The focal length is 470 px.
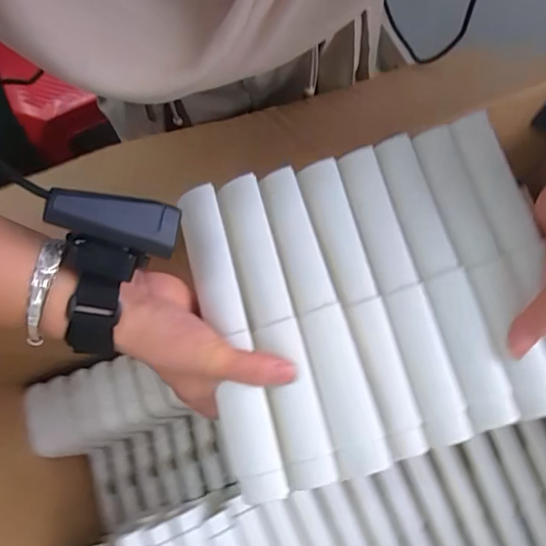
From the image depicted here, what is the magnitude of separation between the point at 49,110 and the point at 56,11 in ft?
2.605

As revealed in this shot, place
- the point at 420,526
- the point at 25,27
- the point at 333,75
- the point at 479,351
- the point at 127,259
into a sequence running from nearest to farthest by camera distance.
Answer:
the point at 25,27, the point at 127,259, the point at 479,351, the point at 420,526, the point at 333,75

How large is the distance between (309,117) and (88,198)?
1.271 ft

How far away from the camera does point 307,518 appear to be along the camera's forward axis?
483 mm

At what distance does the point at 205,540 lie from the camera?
474 mm

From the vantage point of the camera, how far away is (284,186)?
0.327 metres

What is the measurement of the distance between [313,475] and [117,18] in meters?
0.271

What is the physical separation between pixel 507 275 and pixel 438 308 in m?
0.051

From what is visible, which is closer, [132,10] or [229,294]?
[132,10]

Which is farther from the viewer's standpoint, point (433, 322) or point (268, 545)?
point (268, 545)

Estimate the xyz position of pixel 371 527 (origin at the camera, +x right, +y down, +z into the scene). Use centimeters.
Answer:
(10.0, 25.8, 47.7)

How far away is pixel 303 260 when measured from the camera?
31.4 centimetres

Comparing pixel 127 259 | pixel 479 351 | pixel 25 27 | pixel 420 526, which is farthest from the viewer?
pixel 420 526

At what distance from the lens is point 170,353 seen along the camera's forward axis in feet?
0.888

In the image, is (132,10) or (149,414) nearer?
(132,10)

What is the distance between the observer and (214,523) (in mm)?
480

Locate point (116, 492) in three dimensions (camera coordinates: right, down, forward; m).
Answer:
(-0.220, 0.309, 0.662)

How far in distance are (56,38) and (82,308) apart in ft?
0.444

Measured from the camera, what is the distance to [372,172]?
332 millimetres

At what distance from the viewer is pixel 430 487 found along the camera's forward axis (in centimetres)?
48.6

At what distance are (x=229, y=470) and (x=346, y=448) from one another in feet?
1.464

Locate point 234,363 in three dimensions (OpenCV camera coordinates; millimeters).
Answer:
(-22, 53, 276)

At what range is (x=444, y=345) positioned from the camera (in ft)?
0.997
